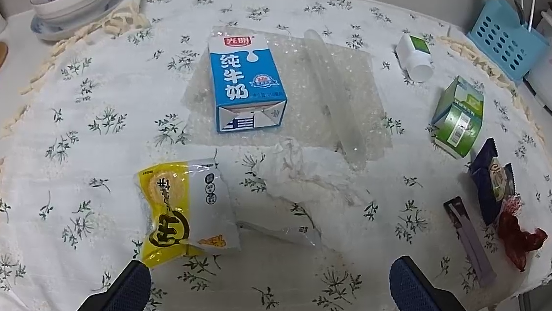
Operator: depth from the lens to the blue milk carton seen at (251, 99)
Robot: I'd say 26.0 centimeters.
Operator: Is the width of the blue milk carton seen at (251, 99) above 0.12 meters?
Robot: no
